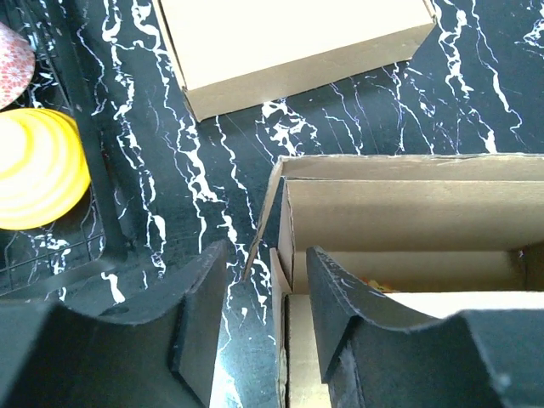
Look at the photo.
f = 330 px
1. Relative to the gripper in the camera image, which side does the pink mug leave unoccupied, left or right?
Right.
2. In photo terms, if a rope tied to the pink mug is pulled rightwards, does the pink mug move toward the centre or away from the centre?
Toward the centre.
